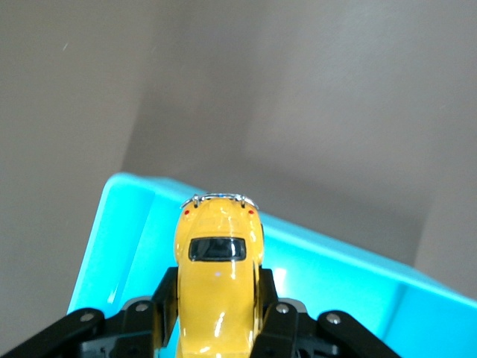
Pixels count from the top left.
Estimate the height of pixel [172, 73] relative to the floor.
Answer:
0.0 cm
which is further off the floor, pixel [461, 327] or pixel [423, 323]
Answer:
pixel [461, 327]
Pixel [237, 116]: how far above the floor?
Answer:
0.0 cm
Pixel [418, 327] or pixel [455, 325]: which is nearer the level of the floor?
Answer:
pixel [418, 327]
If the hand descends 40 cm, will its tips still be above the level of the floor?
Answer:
no
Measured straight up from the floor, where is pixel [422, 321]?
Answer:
3.7 cm
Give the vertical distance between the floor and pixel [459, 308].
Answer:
6.5 cm
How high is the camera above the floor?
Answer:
31.0 cm
